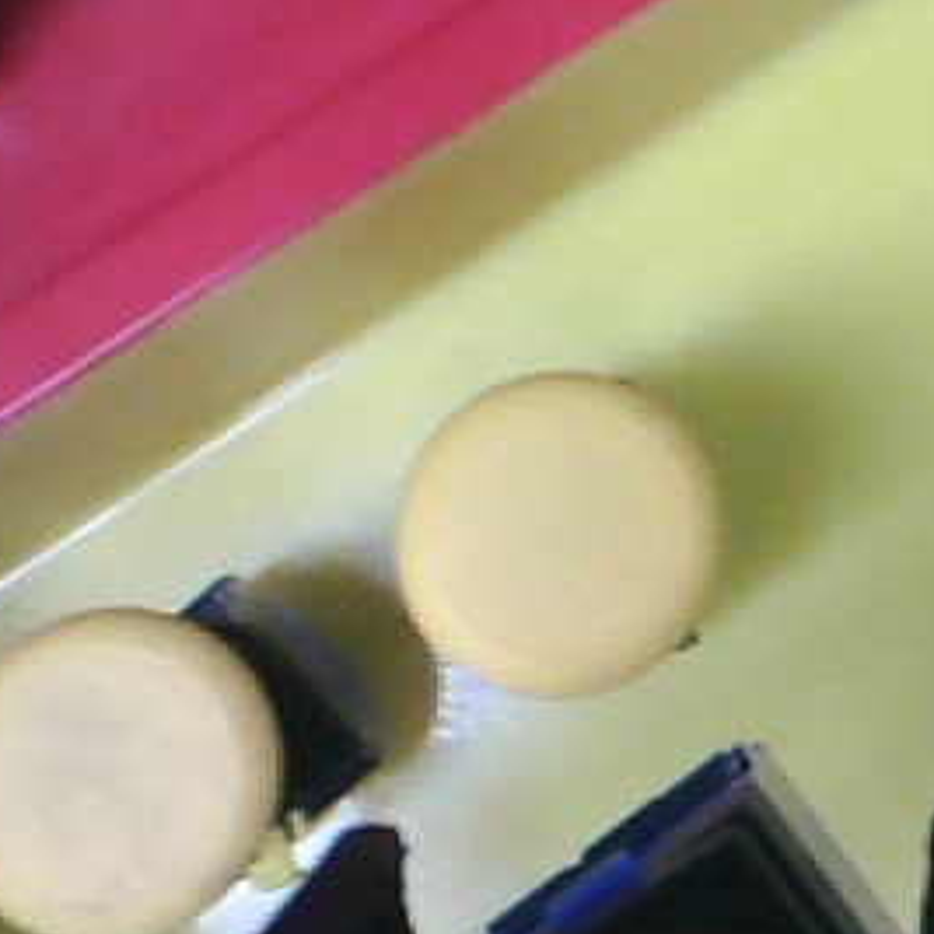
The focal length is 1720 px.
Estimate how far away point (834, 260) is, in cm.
27.6
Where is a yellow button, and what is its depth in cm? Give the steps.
Position in the image: (561, 508)
Edge pixels: (400, 535), (718, 535)
Size in the image = 718 − 400 = 318 px
Actual size ≈ 3.7 cm
Depth = focal length × actual size / size in the image = 1720 × 3.7 / 318 = 20.0 cm
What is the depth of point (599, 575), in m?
0.199
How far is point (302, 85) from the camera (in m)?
0.280
